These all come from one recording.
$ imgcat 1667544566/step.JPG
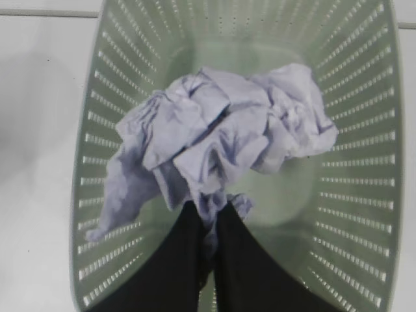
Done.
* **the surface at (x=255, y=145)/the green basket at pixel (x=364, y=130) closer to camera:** surface at (x=255, y=145)
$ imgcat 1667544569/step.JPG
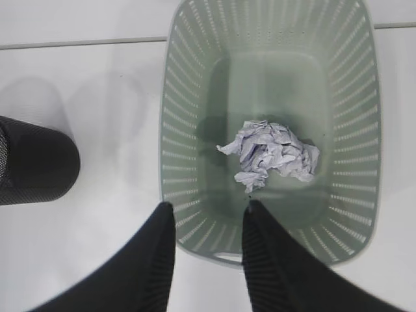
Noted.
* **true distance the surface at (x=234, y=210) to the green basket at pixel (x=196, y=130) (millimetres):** 87
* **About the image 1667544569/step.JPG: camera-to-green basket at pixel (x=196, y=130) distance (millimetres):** 320
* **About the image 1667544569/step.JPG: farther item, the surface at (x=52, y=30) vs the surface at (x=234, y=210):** surface at (x=52, y=30)
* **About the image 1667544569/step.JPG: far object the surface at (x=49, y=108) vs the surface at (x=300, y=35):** surface at (x=49, y=108)
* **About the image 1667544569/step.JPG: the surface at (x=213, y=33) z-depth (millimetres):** 301
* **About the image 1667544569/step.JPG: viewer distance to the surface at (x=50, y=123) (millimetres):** 357
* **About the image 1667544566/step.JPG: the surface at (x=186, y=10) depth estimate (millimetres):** 224
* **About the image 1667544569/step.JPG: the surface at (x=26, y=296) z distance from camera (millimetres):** 337
